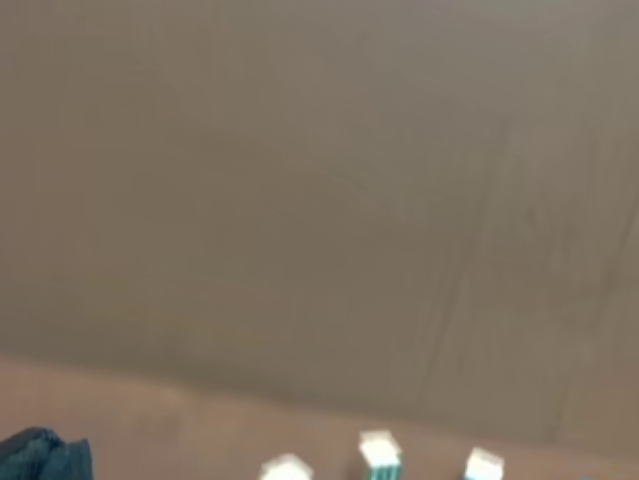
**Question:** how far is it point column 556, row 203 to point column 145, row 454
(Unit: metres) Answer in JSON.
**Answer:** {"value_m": 0.410}

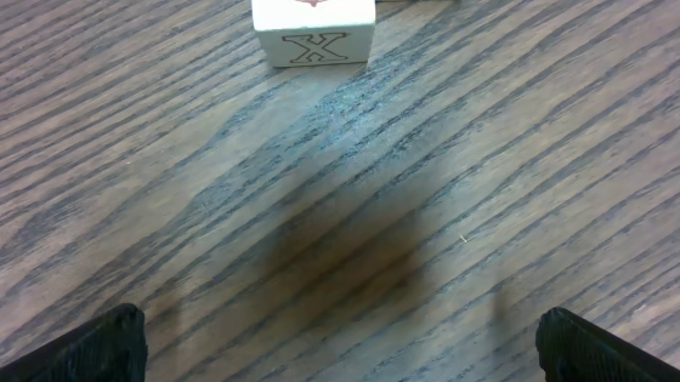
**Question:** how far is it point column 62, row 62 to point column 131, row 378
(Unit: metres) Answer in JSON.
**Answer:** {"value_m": 0.097}

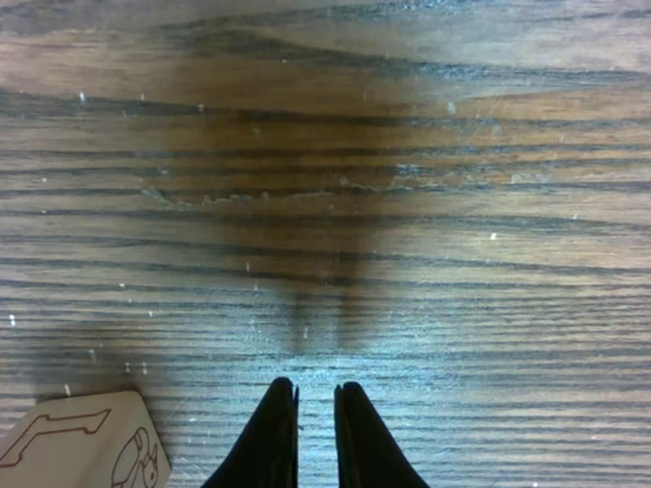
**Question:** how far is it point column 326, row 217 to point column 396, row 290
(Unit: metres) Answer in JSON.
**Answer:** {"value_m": 0.024}

